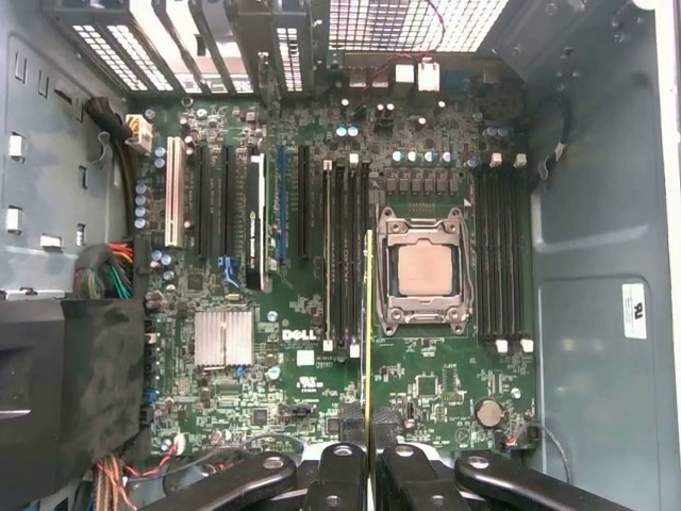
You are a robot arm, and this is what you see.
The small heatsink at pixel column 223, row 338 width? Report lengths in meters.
0.045 meters
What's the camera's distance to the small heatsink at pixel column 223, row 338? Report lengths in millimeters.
324 millimeters
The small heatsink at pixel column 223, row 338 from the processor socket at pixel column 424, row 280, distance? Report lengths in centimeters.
16.2 centimeters
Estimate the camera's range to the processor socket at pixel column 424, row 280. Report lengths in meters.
0.335 meters
